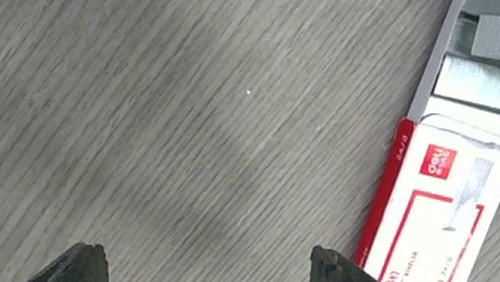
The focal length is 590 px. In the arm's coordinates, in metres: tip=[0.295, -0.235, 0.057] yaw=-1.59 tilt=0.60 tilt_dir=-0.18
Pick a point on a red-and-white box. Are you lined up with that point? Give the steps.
Red-and-white box: at (453, 155)
Going straight down, the gripper lands at: (191, 205)
Gap right in the picture: about 0.082 m
Gap up in the picture: about 0.018 m
Picture right, in the arm's axes = (cos(yaw), sin(yaw)) = (cos(-1.59), sin(-1.59)) = (-0.019, -1.000)
Picture up, in the arm's axes = (-sin(yaw), cos(yaw)) = (1.000, -0.019)
Move = gap right * picture right + gap up * picture up = 0.082 * (-0.019, -1.000) + 0.018 * (1.000, -0.019) = (0.016, -0.082) m
Goal = tip + move = (0.295, -0.235) + (0.016, -0.082) = (0.311, -0.317) m
Length of the move = sqrt(0.016^2 + (-0.082)^2) = 0.084 m
Lined up (within 0.02 m)? 0.084 >= 0.02, so no
